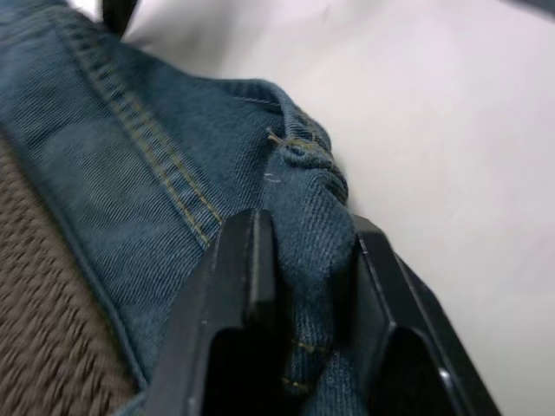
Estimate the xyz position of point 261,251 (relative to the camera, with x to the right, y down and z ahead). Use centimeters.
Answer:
(-0.3, 0.9, 6.7)

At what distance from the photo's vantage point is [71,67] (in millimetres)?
149

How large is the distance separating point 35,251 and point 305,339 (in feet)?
0.29

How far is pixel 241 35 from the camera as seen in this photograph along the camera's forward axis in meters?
0.18

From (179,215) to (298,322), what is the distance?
0.06 m

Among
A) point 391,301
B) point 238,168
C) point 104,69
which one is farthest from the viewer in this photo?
point 104,69

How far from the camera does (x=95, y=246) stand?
106 mm

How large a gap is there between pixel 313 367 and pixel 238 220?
0.04m

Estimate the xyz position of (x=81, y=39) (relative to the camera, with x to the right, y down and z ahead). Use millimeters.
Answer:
(-90, -78, 157)

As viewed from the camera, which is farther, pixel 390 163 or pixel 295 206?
pixel 390 163

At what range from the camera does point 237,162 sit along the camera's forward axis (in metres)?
0.11

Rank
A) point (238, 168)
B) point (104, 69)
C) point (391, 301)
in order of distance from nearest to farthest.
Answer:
1. point (391, 301)
2. point (238, 168)
3. point (104, 69)

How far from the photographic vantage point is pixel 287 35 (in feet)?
0.57

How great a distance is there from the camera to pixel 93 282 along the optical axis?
9.8cm

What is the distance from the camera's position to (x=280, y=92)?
0.12 meters

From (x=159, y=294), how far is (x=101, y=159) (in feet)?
0.20

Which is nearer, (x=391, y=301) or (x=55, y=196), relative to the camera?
(x=391, y=301)

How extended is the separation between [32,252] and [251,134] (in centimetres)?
7.8

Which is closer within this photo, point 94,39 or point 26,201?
point 26,201

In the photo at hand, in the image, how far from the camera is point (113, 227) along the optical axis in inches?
4.29

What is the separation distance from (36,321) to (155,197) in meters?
0.05

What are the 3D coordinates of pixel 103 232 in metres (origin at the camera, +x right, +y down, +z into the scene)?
(-0.055, 0.008, 0.108)

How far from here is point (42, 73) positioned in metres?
0.15
